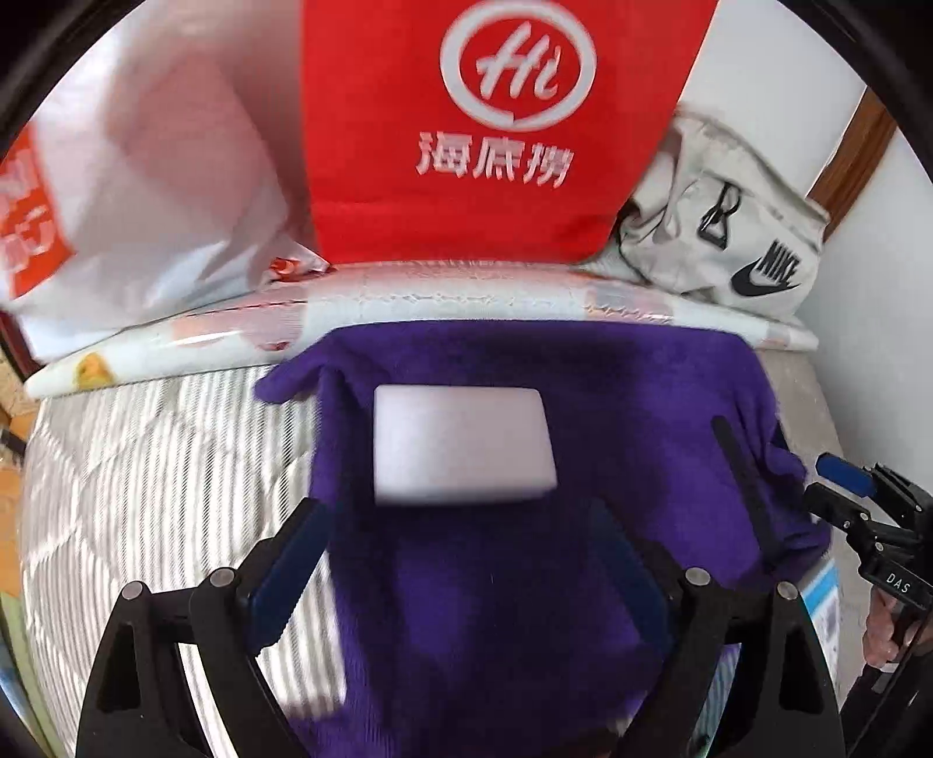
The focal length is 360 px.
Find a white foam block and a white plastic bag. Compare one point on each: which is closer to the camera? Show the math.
White foam block: pixel (458, 446), depth ~ 15.2 cm
White plastic bag: pixel (721, 230), depth ~ 22.0 cm
Depths: 15.2 < 22.0
Closer to the camera: white foam block
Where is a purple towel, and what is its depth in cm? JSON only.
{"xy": [487, 632], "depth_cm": 14.3}
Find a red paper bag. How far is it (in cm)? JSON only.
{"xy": [500, 130], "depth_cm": 15.9}
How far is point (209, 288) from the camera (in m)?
0.160
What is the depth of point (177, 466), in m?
0.153
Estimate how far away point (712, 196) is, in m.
0.209
